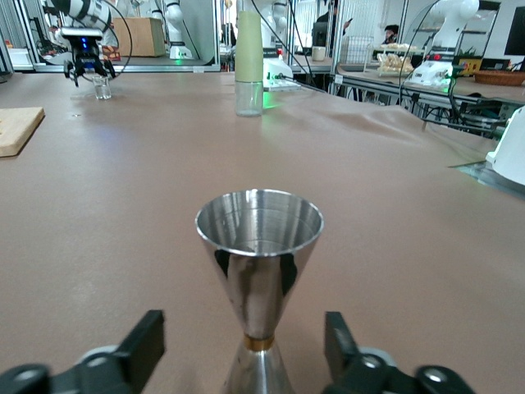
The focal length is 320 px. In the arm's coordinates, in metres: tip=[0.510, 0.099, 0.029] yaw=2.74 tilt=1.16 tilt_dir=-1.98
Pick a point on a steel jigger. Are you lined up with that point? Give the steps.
Steel jigger: at (259, 245)
Spot straight below the gripper: (245, 327)
Offset right in the image ≈ 0.007 m
Offset up in the image ≈ 0.027 m
Image right, in the arm's axes = (cos(yaw), sin(yaw)) = (cos(2.74), sin(2.74)) = (-0.920, 0.391)
Image up, in the arm's axes = (-sin(yaw), cos(yaw)) = (-0.391, -0.920)
Move = offset right · image right + offset up · image up = 0.007 · (-0.920, 0.391) + 0.027 · (-0.391, -0.920) = (-0.017, -0.022) m
Target = tip + move = (0.510, 0.099) + (-0.017, -0.022) = (0.493, 0.077) m
Length of the move = √((-0.017)² + (-0.022)²) = 0.028 m
Lined up (within 0.02 m)? 0.028 ≥ 0.02, so no
